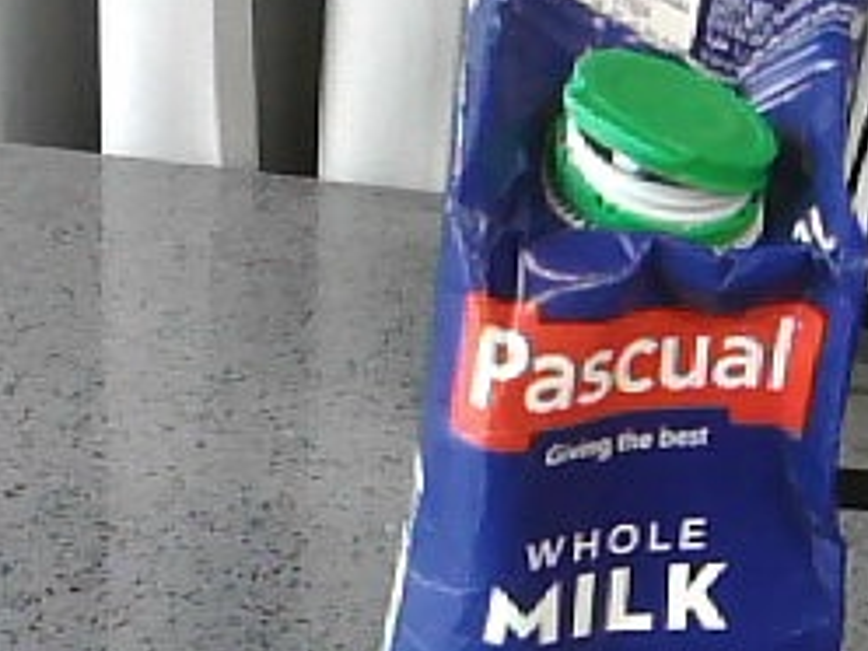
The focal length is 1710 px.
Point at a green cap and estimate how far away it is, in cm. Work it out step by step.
Location: (645, 106)
Endpoints: (574, 71), (768, 168)
Size in pixels = √((768 − 574)² + (168 − 71)²) = 217 px
Actual size ≈ 2.9 cm
Distance = focal length × actual size ÷ size in pixels = 1710 × 2.9 ÷ 217 = 22.9 cm
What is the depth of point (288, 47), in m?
0.67
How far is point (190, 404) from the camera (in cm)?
51.5
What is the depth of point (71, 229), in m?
0.61
